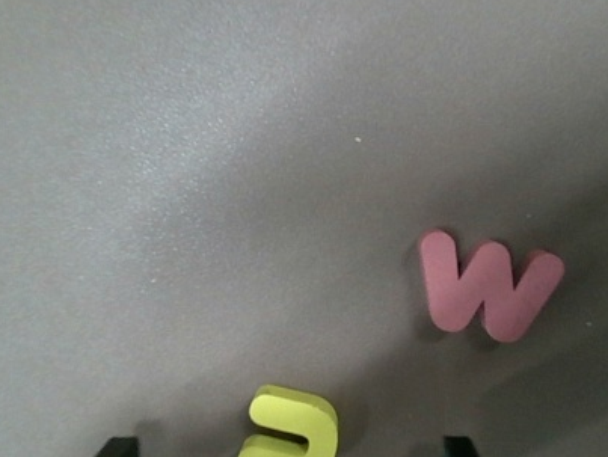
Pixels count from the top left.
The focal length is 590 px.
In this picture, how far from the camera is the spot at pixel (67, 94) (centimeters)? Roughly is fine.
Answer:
15
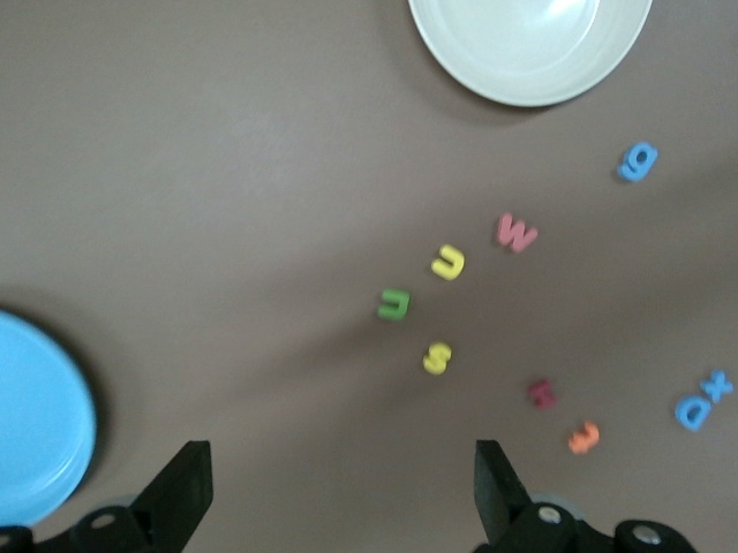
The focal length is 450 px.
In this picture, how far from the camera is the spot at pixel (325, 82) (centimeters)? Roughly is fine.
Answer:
35
